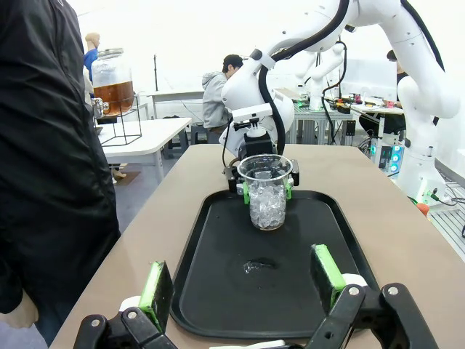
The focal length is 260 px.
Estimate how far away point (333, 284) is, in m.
0.101
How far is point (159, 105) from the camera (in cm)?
350.4
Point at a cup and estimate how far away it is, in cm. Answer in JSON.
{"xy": [267, 193], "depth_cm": 40.4}
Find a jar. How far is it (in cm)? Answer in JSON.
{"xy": [112, 80], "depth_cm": 85.6}
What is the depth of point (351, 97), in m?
2.433
